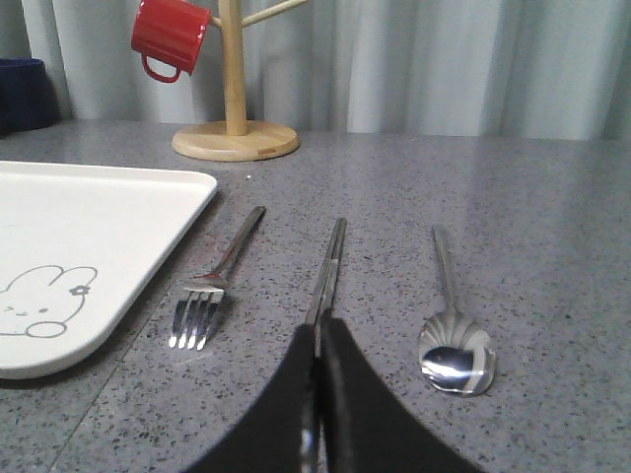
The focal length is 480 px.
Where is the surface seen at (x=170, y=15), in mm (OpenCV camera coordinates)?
(-138, -204, 476)

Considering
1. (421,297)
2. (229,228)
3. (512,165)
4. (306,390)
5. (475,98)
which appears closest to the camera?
(306,390)

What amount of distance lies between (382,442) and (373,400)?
0.039ft

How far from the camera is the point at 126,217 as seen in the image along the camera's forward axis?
1.267 ft

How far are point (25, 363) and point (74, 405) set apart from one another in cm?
2.9

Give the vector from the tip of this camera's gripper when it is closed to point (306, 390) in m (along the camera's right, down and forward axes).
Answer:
(-0.004, -0.004, -0.033)

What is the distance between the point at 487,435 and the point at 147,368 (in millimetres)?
157

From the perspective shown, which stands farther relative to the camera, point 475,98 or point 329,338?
point 475,98

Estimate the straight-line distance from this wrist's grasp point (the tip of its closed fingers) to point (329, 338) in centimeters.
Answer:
1.7

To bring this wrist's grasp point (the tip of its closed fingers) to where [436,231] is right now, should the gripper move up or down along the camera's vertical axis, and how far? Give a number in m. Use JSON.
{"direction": "up", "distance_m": 0.027}

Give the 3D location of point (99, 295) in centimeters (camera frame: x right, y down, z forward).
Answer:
(-12.6, 4.1, 28.8)

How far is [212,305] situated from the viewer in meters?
0.273

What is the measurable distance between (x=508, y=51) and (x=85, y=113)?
564 mm

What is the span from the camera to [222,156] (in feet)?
1.713

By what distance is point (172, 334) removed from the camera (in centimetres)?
25.8

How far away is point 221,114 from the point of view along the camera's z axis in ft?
2.202

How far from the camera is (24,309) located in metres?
0.273

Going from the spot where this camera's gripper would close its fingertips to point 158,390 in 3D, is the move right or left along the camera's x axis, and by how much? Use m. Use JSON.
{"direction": "left", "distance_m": 0.073}

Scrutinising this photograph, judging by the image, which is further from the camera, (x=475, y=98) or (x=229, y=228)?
(x=475, y=98)

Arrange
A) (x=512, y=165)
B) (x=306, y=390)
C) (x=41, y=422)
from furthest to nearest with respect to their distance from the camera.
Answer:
1. (x=512, y=165)
2. (x=41, y=422)
3. (x=306, y=390)

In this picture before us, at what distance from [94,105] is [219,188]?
1.097 ft

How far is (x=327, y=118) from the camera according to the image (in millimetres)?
662

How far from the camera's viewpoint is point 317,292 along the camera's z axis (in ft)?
0.978

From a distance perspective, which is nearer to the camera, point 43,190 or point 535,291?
point 535,291

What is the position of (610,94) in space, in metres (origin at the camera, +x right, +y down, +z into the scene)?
(0.374, -0.164, 0.614)

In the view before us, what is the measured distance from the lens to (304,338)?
0.338 feet

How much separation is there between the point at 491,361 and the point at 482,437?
0.156 feet
